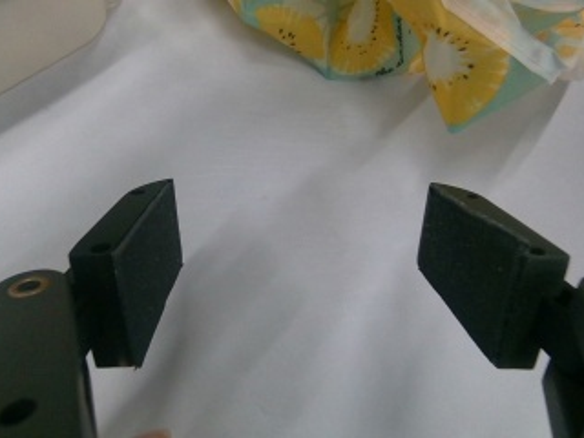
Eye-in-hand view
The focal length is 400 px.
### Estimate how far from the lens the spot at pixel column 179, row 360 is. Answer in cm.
11.8 cm.

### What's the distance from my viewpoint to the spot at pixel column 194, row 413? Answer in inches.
4.4 in.

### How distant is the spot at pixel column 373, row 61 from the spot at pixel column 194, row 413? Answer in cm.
14.3 cm.

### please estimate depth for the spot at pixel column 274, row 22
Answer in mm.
156 mm.

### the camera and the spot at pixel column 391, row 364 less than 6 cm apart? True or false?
False.

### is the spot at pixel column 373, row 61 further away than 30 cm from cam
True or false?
False.

